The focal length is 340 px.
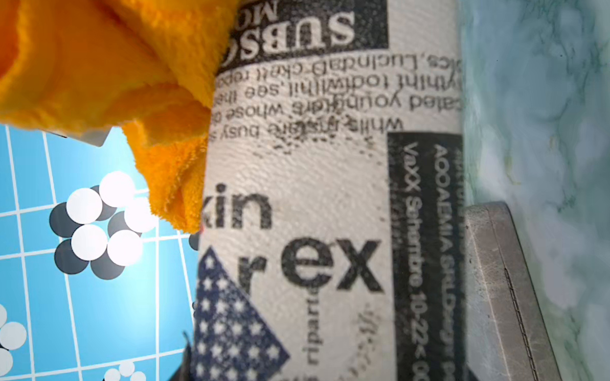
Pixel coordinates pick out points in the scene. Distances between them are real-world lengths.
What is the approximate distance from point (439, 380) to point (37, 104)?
9.7 cm

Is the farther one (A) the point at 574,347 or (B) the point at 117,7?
(A) the point at 574,347

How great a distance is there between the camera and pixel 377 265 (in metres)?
0.072

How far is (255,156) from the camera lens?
7.8 centimetres

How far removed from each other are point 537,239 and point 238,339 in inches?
8.34

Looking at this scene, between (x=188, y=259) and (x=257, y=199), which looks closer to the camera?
(x=257, y=199)

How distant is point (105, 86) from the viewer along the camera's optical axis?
7.6 cm

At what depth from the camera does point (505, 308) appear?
0.223 metres

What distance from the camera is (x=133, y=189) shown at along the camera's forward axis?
1.990 ft

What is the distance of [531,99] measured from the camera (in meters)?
0.198

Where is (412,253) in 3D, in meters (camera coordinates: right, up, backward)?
(0.023, -0.012, -0.072)

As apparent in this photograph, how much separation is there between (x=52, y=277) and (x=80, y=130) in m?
0.661

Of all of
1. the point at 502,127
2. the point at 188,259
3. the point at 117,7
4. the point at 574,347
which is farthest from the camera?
the point at 188,259

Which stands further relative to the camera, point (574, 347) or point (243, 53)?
point (574, 347)

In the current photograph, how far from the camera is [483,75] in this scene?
0.239m

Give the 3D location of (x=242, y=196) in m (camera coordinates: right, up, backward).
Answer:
(-0.014, -0.001, -0.078)

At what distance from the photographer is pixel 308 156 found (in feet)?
0.245

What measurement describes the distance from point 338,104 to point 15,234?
0.722 m

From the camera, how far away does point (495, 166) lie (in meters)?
0.244

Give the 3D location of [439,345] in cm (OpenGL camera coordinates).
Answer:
(2.8, -3.0, -7.2)

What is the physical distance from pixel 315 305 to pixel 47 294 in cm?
69.9

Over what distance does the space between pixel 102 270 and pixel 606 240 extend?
2.202ft

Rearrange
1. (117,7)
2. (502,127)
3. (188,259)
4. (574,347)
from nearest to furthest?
(117,7), (574,347), (502,127), (188,259)
